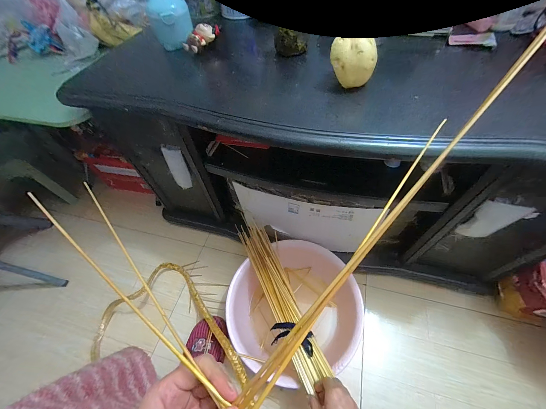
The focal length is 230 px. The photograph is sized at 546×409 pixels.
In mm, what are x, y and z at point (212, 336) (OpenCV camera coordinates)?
(-164, 360, 632)

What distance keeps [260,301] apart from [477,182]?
2.014 ft

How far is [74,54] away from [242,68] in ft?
1.68

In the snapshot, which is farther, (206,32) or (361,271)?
(361,271)

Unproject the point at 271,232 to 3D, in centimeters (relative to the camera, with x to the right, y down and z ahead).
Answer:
(-0.3, 8.9, 73.6)

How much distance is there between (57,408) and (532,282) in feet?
3.10

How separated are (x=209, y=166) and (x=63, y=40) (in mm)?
617

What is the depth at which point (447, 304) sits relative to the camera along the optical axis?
2.247ft

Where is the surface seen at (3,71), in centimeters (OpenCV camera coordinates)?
(-87.8, -43.4, 75.4)

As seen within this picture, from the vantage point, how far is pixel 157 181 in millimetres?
792

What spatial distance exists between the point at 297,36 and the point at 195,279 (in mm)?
760

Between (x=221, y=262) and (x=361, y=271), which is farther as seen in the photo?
(x=221, y=262)

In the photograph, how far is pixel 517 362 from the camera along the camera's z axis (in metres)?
0.60

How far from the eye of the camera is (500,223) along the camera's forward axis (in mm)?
487

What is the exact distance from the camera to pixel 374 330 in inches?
26.69

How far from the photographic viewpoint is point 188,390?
0.21 meters

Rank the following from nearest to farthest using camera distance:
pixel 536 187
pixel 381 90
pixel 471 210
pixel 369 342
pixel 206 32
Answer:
1. pixel 536 187
2. pixel 471 210
3. pixel 206 32
4. pixel 381 90
5. pixel 369 342

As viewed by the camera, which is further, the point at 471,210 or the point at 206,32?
the point at 206,32

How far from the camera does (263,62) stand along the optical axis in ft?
2.49

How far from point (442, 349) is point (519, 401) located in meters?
0.17

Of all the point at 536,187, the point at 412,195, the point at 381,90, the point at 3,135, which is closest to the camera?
the point at 412,195

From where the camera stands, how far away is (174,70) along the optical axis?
0.61m

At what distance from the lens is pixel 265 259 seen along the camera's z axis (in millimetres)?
642
